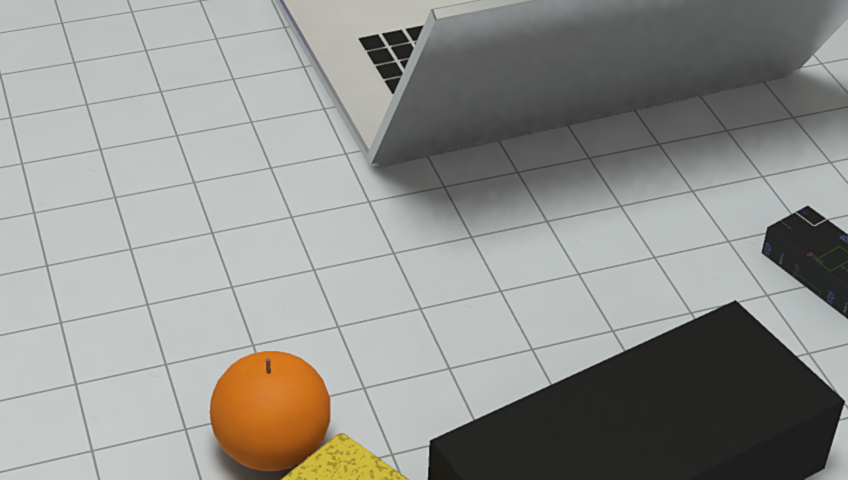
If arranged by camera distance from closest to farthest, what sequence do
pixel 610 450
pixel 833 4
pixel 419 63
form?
pixel 610 450
pixel 419 63
pixel 833 4

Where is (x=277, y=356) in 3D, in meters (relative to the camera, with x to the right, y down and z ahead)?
(-0.081, 0.065, 0.880)

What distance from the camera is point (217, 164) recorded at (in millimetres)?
1098

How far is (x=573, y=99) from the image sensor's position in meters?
1.097

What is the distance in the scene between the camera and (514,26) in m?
0.942

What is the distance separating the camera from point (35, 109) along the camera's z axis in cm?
113.8

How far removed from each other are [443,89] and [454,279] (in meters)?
0.122

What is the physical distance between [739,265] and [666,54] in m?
0.152

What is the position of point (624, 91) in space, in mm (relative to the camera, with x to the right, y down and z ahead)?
(141, -104, 1114)

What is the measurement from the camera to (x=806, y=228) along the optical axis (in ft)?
3.375

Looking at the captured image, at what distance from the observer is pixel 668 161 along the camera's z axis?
1115 mm

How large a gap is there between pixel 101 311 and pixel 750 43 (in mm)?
478

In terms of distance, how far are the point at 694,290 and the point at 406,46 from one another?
30.8 centimetres

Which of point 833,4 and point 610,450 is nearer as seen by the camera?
point 610,450

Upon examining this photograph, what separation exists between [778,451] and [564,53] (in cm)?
29.4

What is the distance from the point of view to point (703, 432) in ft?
2.787

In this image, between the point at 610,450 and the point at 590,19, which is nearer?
the point at 610,450

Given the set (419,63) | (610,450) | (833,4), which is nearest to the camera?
(610,450)

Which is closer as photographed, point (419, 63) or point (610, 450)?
point (610, 450)

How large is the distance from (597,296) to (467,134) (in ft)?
0.525

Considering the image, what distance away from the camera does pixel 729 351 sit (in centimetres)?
89.5

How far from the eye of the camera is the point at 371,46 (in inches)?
46.69

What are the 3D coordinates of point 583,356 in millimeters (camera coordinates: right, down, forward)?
(98, 71, 971)
